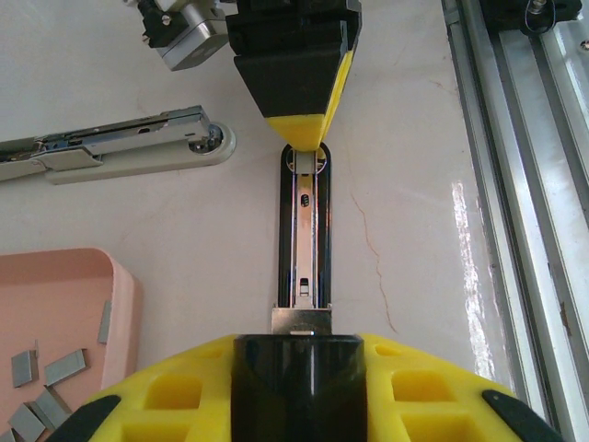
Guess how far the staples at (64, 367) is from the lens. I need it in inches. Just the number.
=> 8.8
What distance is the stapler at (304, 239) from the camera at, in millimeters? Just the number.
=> 245
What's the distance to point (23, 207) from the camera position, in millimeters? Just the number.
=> 284
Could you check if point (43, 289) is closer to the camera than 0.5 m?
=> yes
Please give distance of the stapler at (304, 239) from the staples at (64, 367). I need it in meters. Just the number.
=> 0.171
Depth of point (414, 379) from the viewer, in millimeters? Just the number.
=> 71
